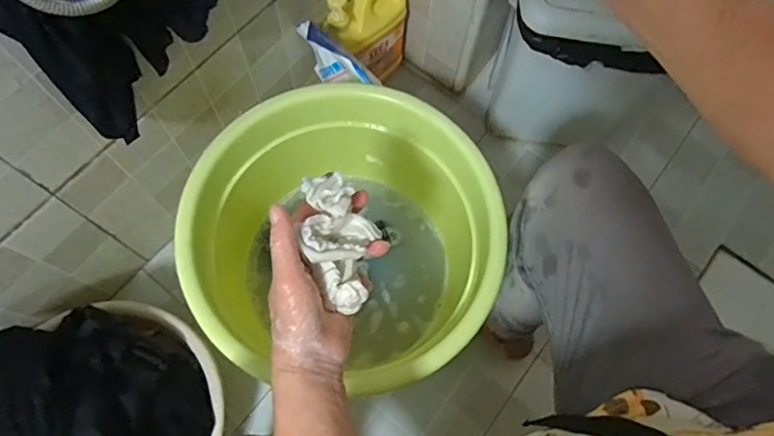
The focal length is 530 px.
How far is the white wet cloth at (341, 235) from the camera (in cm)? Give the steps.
Endpoints: (304, 177), (362, 306)
True span ≈ 11.3 cm
Span in pixels = √((362 − 304)² + (306 − 177)²) = 141 px
Depth = focal length × true span ÷ span in pixels = 530 × 11.3 ÷ 141 = 42.5 cm
